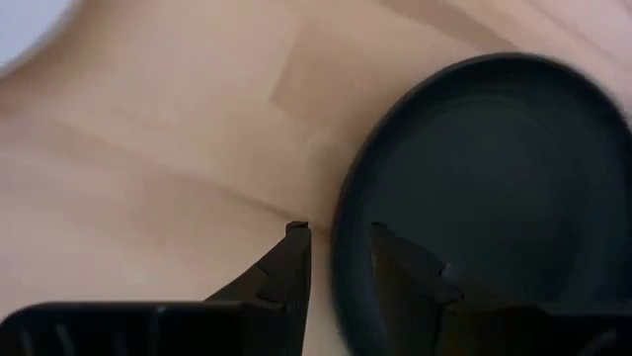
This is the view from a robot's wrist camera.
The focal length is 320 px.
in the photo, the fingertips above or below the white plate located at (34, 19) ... below
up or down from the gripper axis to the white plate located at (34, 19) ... up
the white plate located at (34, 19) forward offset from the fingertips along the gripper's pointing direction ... 5.2 cm
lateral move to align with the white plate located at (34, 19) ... 12.8 cm to the left
